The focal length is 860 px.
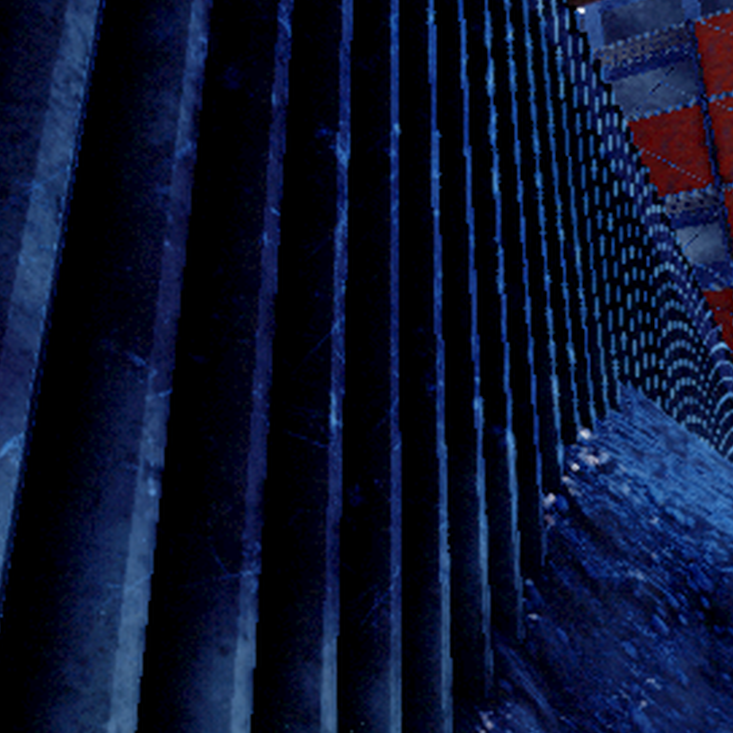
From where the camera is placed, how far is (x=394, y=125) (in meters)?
4.09

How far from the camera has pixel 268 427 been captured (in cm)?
273

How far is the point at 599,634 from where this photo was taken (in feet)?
16.3

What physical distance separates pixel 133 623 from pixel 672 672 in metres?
3.58

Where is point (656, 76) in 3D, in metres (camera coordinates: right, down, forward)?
(12.59, -13.30, 41.58)

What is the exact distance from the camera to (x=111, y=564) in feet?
6.72

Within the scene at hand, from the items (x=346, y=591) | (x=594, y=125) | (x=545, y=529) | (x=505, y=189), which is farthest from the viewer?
(x=594, y=125)

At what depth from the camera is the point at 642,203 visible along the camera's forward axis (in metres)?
11.5

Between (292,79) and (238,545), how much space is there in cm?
196

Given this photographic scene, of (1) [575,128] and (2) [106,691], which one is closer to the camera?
(2) [106,691]

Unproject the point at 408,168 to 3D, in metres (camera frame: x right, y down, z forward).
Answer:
(0.18, -1.01, 4.42)

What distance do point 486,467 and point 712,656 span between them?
149cm

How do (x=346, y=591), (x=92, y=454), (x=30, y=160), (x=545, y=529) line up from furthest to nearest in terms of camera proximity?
(x=545, y=529) → (x=346, y=591) → (x=92, y=454) → (x=30, y=160)

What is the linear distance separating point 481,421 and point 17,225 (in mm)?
3115

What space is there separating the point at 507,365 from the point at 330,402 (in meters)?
2.23

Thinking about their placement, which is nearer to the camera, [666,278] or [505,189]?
[505,189]

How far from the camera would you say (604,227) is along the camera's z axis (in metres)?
8.87

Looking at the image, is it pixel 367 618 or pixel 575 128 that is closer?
pixel 367 618

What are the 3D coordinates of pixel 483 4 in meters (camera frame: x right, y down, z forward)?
(0.75, -2.46, 5.91)

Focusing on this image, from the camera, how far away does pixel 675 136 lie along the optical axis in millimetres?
37301

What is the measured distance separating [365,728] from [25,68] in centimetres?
247

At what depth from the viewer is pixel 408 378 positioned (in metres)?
4.06

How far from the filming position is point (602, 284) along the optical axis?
8.20m
